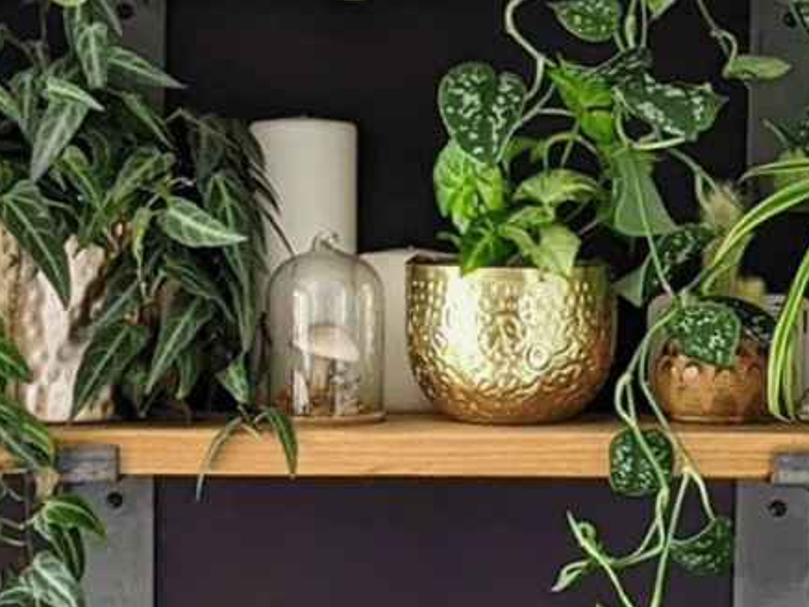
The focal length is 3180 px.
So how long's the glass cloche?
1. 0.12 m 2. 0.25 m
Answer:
1
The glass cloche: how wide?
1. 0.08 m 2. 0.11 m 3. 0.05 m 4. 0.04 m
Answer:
1
